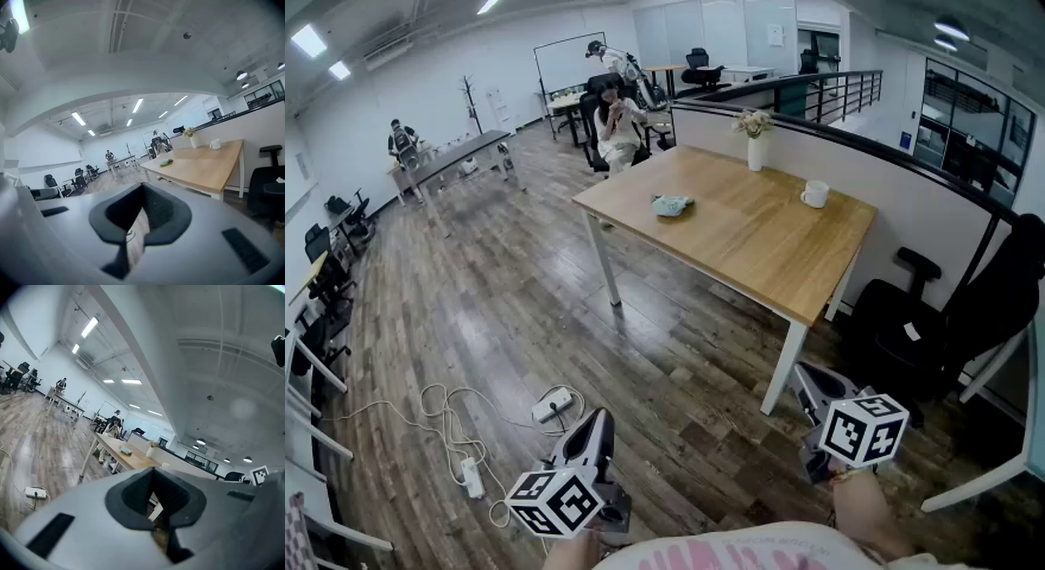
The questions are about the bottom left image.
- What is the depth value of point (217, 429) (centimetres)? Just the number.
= 373.9
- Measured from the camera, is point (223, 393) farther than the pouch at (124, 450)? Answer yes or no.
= Yes.
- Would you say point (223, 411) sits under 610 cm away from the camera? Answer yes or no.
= Yes.
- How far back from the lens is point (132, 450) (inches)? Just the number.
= 52.1
